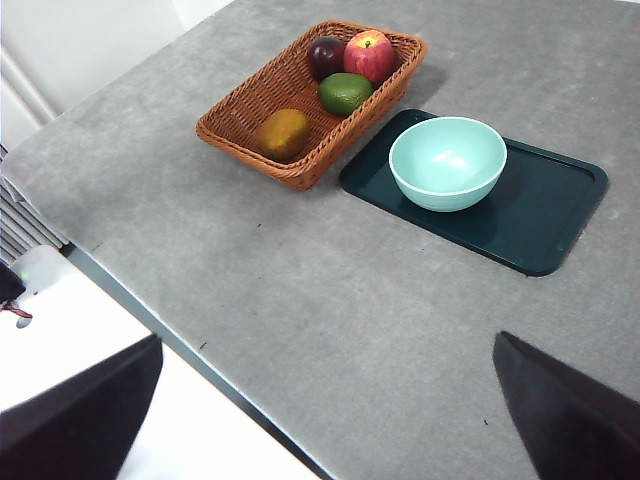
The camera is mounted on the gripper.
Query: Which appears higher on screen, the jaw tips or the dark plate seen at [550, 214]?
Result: the dark plate seen at [550, 214]
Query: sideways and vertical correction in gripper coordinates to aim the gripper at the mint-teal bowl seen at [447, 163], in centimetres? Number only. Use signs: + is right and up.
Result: (+14.1, -3.8)
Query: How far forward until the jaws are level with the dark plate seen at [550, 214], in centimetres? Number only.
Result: 34.4
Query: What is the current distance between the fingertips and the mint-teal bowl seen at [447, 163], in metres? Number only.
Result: 0.447
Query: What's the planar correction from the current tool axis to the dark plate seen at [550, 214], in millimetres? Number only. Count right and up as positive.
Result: (+231, -75)
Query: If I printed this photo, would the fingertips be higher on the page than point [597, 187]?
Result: no
